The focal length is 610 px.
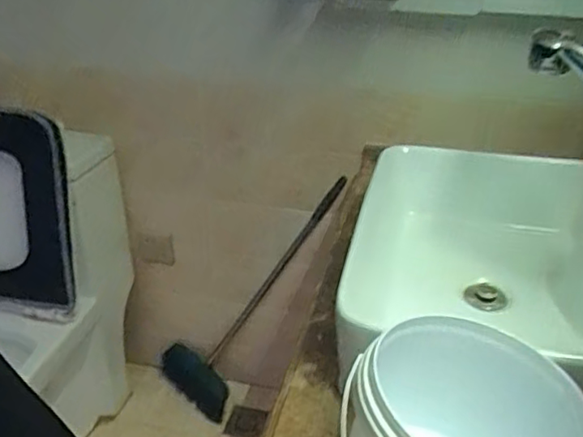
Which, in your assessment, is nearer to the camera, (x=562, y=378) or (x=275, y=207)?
(x=562, y=378)

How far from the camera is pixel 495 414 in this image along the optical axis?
59.2cm

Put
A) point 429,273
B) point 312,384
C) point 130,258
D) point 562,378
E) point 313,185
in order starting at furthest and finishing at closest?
1. point 130,258
2. point 313,185
3. point 429,273
4. point 312,384
5. point 562,378

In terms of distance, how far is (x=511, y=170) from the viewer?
97.6 cm

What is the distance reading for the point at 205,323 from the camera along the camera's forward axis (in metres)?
1.586

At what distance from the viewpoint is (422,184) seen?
1.039m

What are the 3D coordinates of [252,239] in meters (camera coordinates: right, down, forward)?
(-0.092, 0.050, 1.433)

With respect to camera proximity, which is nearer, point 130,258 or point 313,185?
point 313,185

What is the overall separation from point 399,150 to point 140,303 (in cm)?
90.2

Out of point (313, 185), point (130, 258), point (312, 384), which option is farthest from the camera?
point (130, 258)

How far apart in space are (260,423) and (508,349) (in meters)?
1.016

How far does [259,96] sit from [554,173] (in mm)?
607

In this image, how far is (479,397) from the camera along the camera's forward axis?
595 millimetres

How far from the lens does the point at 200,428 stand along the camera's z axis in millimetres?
1505

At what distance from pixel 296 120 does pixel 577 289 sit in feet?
2.133

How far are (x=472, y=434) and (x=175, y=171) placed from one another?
97.3 centimetres

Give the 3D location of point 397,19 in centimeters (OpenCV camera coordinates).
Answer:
(19.2, -35.9, 109.7)

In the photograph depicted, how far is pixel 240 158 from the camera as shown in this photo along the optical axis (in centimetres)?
134.5

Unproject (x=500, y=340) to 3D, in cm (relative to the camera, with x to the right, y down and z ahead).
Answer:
(19.9, 11.6, 57.4)

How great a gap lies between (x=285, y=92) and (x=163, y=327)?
73.8 cm

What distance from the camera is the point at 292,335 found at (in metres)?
1.527

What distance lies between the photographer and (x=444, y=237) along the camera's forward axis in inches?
42.66

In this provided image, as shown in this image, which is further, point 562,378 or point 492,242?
point 492,242
